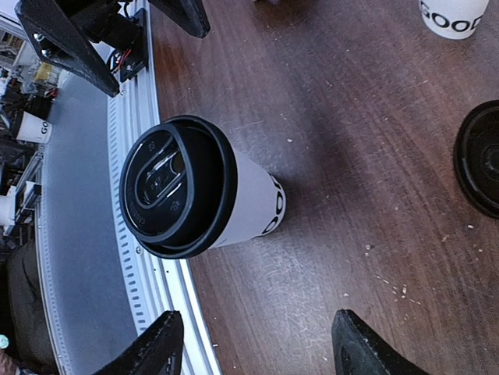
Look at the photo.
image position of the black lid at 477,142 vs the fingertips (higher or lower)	higher
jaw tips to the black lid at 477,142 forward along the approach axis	3.5 inches
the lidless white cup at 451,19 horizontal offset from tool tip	6.8 inches to the right
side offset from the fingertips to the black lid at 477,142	6.7 inches to the right
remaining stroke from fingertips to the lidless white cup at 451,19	5.5 inches
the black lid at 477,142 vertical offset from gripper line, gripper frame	2.2 inches up
